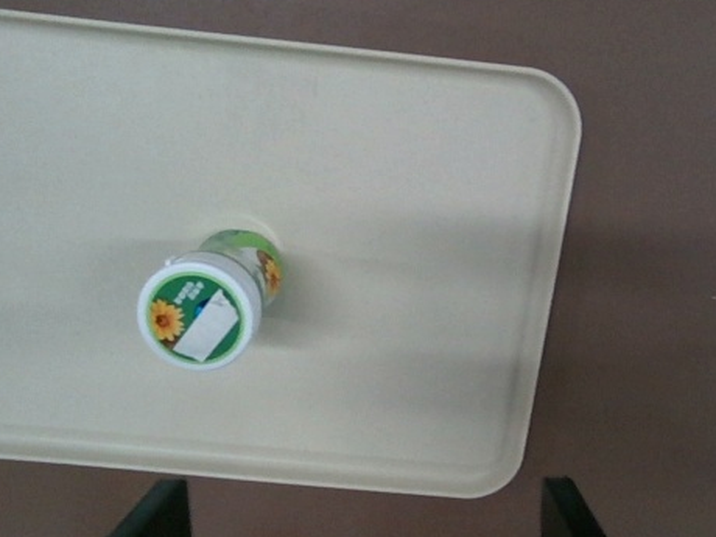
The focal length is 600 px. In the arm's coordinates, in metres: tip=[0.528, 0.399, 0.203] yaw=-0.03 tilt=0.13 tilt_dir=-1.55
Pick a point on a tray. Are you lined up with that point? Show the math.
Tray: at (75, 150)
Spot straight below the gripper: (387, 275)
Offset right in the picture ≈ -0.173 m
Offset up in the picture ≈ 0.077 m
Picture right, in the arm's axes = (cos(yaw), sin(yaw)) = (cos(-0.03), sin(-0.03)) = (1.000, -0.030)
Picture up, in the arm's axes = (-sin(yaw), cos(yaw)) = (0.030, 1.000)
Move = offset right × picture right + offset up × picture up = -0.173 × (1.000, -0.030) + 0.077 × (0.030, 1.000) = (-0.171, 0.082) m
Goal = tip + move = (0.528, 0.399) + (-0.171, 0.082) = (0.357, 0.481) m
Distance to move = √((-0.171)² + 0.082²) = 0.190 m
Lined up (within 0.02 m)? 0.190 ≥ 0.02, so no
